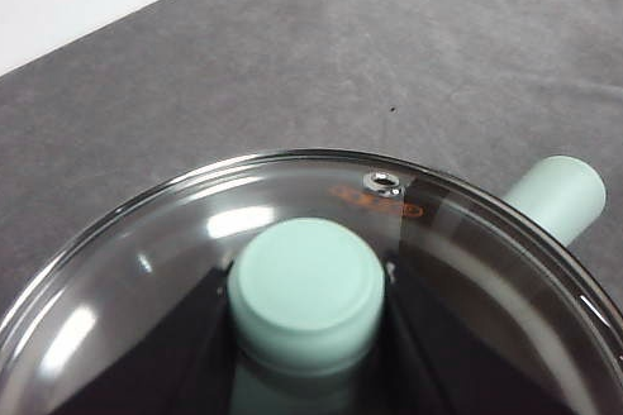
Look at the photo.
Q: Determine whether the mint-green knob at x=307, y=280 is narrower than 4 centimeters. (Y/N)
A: Y
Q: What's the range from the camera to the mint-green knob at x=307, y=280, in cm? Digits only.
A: 10.9
